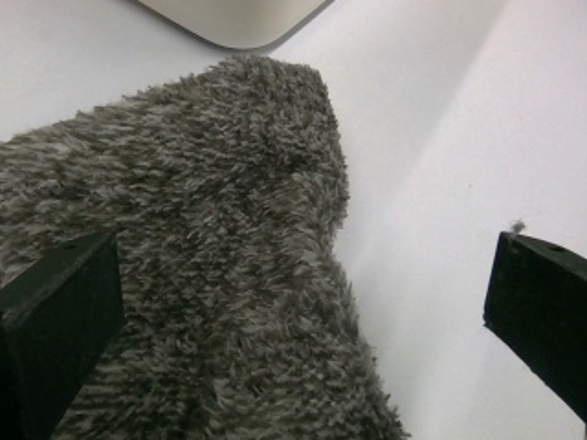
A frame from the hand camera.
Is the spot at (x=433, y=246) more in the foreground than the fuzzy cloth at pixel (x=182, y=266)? No
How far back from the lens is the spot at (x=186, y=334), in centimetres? 10.8
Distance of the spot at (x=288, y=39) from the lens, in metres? 0.230
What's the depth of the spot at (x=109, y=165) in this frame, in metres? 0.099
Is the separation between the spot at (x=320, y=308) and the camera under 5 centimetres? No
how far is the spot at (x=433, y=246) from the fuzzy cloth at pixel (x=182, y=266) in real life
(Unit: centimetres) 11.3
